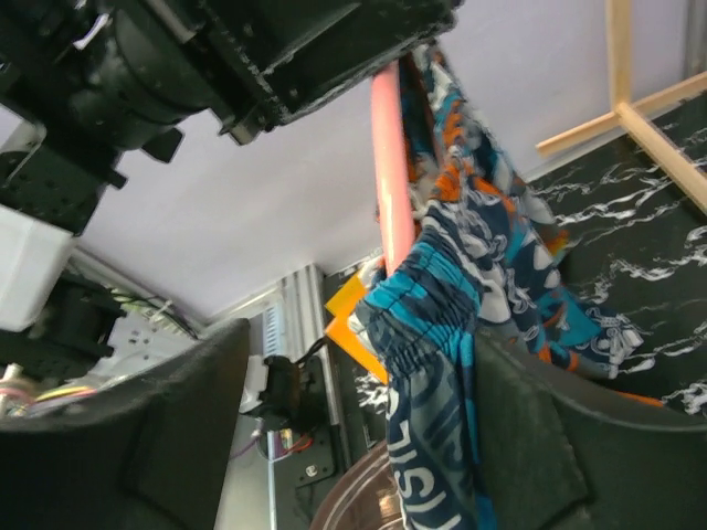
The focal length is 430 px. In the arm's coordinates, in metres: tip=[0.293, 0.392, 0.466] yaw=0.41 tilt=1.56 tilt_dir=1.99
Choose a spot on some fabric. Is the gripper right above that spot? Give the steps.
Fabric: at (405, 320)
Spot straight below the gripper: (551, 523)
Gap right in the image ≈ 0.020 m, after correcting for the viewing angle (in raw pixels, the point is left of the landing spot)
Gap up in the image ≈ -0.005 m, after correcting for the viewing angle (in raw pixels, the point is above the landing spot)
Image right, in the arm's axes = (cos(yaw), sin(yaw)) = (cos(0.41), sin(0.41)) = (0.917, 0.399)
Image up, in the arm's axes = (-sin(yaw), cos(yaw)) = (-0.399, 0.917)
Move = gap right · image right + gap up · image up = 0.020 · (0.917, 0.399) + (-0.005) · (-0.399, 0.917) = (0.020, 0.003) m
New position = tip + move = (0.293, 0.392) + (0.020, 0.003) = (0.313, 0.395) m
Length of the move = √(0.020² + 0.003²) = 0.02022 m
Lined up (within 0.02 m)? 0.02022 ≥ 0.02, so no
